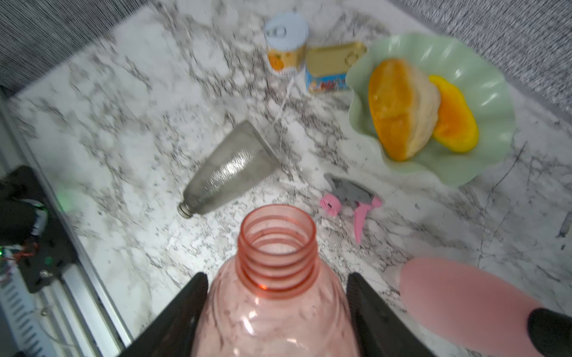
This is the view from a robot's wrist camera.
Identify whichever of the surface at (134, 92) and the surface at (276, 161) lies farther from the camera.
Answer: The surface at (134, 92) is further.
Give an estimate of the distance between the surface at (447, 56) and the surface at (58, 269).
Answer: It comes to 26.5 in.
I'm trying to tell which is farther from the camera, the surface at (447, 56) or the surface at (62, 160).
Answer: That would be the surface at (62, 160).
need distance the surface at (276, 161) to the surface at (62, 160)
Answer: 15.5 in or so.
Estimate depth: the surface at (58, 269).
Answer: Roughly 11.7 in.
